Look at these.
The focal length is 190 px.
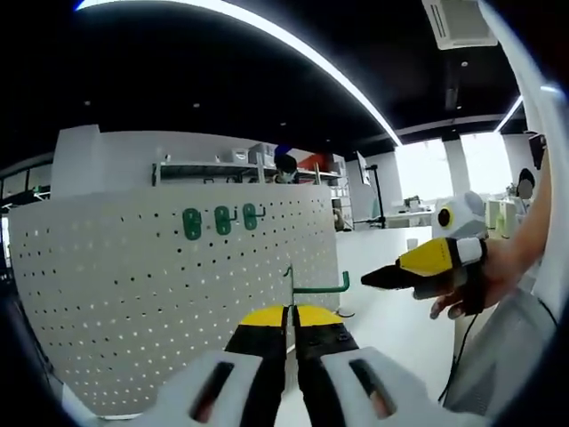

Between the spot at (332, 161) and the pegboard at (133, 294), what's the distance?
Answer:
5.21 m
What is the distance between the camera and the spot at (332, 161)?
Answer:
4.90 m
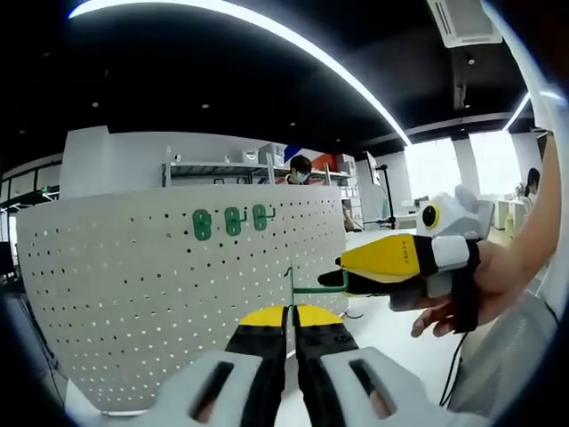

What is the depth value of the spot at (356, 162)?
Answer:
5.37 m
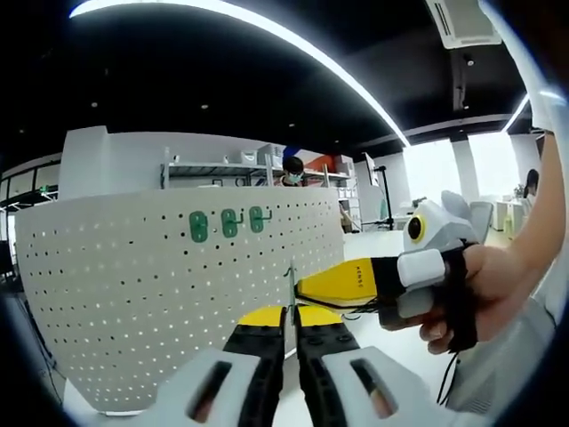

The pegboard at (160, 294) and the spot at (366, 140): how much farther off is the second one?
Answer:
4.33 m
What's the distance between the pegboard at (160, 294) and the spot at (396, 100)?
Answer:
4.18 m
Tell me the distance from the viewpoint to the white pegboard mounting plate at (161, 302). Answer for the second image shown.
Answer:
0.20 m
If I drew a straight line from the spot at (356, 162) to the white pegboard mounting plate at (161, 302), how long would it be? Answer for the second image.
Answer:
5.95 m
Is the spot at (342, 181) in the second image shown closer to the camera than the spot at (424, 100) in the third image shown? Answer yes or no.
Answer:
No
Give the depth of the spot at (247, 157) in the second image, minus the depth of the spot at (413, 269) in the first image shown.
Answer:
2.53 m
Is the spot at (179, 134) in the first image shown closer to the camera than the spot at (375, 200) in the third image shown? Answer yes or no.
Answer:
Yes
